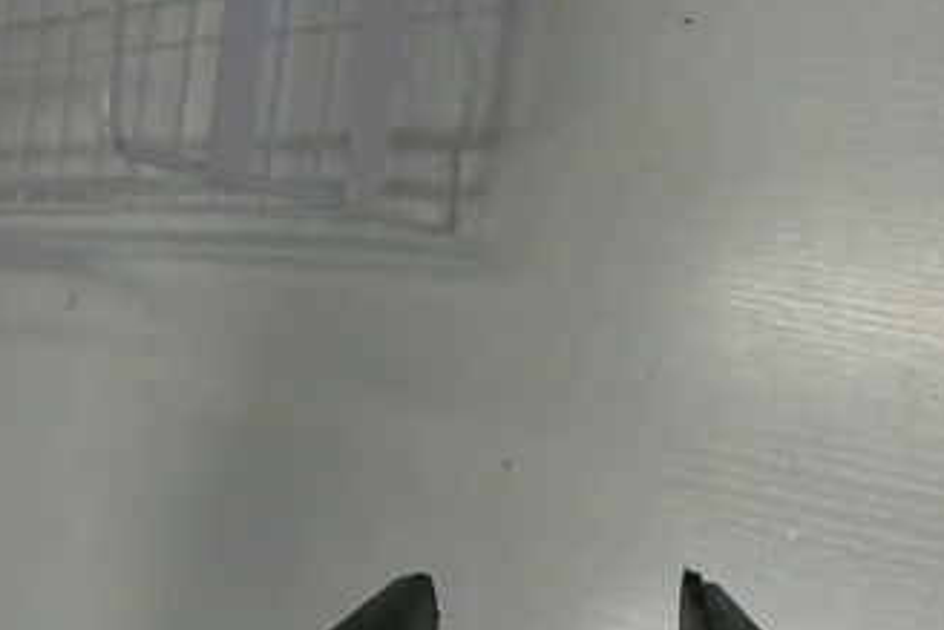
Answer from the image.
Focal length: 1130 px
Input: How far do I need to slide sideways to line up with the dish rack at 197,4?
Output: Left by 6.8 in
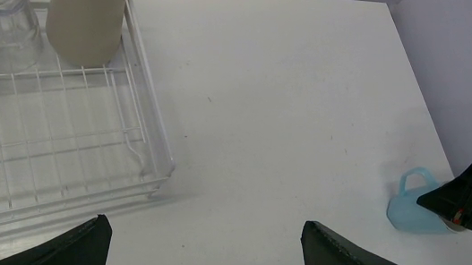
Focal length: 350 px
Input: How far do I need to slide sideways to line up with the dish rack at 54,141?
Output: Left by 8.1 in
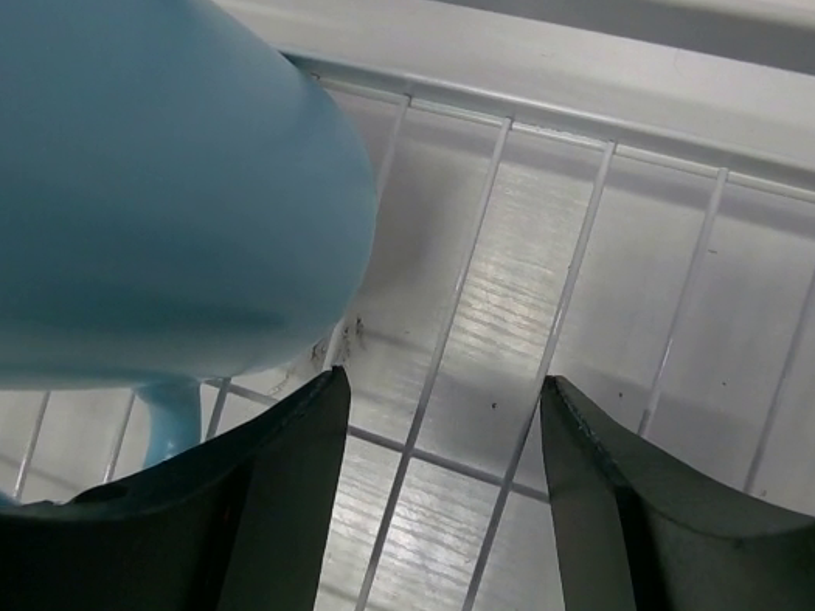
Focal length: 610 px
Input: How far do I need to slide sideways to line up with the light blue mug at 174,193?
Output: Left by 1.7 in
